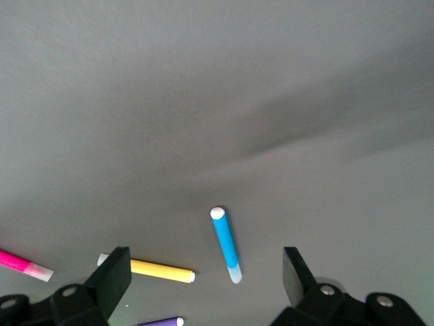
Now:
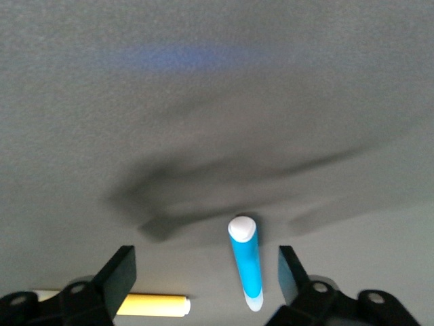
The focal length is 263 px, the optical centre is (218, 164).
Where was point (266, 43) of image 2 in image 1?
[212, 131]
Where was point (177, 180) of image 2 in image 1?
[184, 184]
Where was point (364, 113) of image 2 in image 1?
[259, 156]
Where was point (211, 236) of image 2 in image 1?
[203, 219]
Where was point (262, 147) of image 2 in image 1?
[219, 170]
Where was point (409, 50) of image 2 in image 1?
[266, 134]
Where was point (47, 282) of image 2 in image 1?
[112, 248]
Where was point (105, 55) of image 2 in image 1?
[158, 135]
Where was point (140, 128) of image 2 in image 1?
[169, 160]
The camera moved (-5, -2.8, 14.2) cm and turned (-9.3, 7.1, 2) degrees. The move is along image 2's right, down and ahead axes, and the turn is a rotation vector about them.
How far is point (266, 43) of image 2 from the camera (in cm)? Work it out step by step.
In image 1: (212, 131)
Lens distortion: small
With the camera's turn undone = (212, 131) rotated by (9.3, -7.1, -2) degrees = (176, 86)
Disparity in x = 176 - 266 = -90 px
Pixels from centre = 176 - 218 = -42 px
Depth = (focal length * move right - pixels from centre * move ahead) / disparity = (263 * (-5) - (-42) * 14.2) / (-90) = (-1315 - (-596.4)) / (-90) = -718.6 / (-90) = 8.0 cm
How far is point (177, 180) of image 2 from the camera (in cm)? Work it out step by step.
In image 1: (184, 184)
Lens distortion: small
With the camera's turn undone = (184, 184) rotated by (9.3, -7.1, -2) degrees = (150, 143)
Disparity in y = 143 - 180 = -37 px
Pixels from centre = 143 - 164 = -21 px
Depth = (focal length * move down - pixels from centre * move ahead) / disparity = (263 * (-2.8) - (-21) * 14.2) / (-37) = (-736.4 - (-298.2)) / (-37) = -438.2 / (-37) = 11.8 cm
